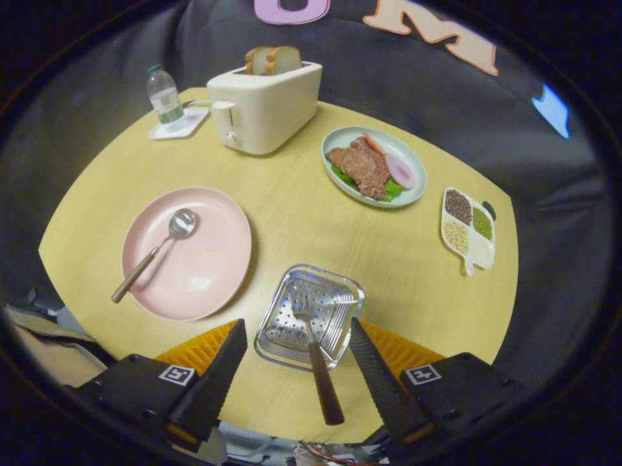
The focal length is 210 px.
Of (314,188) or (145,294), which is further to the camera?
(314,188)

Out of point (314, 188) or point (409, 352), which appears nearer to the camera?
point (409, 352)

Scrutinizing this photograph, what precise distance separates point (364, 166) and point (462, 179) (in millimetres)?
291

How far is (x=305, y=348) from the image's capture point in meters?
0.230

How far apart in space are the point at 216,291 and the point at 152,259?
0.355 feet

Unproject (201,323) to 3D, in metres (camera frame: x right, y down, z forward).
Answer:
(-0.149, 0.141, 0.237)

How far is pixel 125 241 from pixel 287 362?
12.17 inches

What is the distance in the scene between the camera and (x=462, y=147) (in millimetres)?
448

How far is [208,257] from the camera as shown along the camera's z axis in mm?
269

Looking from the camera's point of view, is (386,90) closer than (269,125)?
No

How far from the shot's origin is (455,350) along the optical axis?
9.77 inches

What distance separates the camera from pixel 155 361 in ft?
0.200

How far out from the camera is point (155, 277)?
0.800ft

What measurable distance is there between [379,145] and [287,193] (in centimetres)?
22.5

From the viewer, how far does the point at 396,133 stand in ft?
1.423

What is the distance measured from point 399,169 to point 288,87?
0.250m

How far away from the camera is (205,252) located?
0.892ft

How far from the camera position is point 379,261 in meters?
0.300

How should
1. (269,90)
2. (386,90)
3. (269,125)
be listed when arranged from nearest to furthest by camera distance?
1. (269,90)
2. (269,125)
3. (386,90)

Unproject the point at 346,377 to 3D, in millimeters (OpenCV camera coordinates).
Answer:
(53, 233, 229)

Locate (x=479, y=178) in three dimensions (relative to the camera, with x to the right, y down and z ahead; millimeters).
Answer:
(451, -171, 412)

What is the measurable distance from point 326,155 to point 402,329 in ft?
1.140

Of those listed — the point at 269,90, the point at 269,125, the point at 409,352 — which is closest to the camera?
the point at 409,352
